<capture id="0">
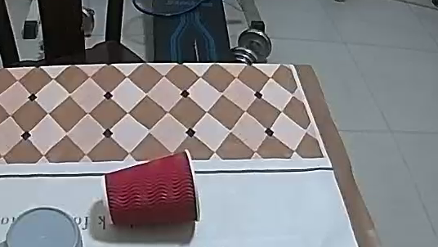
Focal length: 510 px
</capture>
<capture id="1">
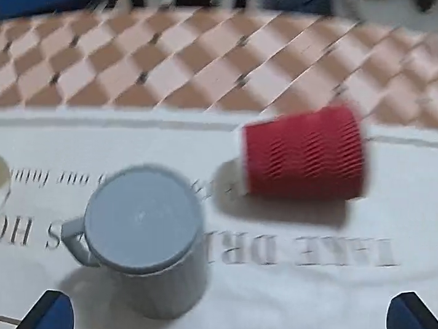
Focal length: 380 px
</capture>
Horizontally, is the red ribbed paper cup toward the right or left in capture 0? left
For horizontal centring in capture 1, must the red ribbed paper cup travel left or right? left
